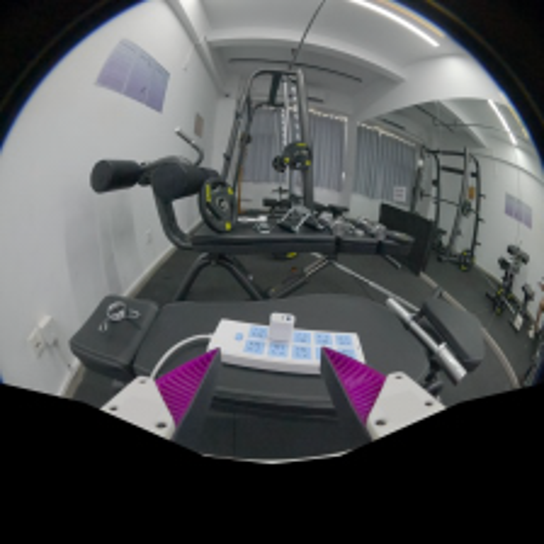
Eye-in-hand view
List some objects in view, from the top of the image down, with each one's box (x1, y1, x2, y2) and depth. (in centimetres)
- gray curtain: [243, 109, 347, 192], 384.4 cm
- gray curtain: [355, 126, 418, 206], 416.9 cm
- black weight plate: [282, 141, 313, 170], 193.4 cm
- black weight bench: [90, 155, 413, 301], 60.1 cm
- black weight plate: [272, 155, 287, 172], 315.2 cm
- black weight plate: [199, 177, 236, 233], 87.4 cm
- white charger plug: [270, 313, 296, 342], 37.2 cm
- white power strip: [206, 321, 364, 374], 38.6 cm

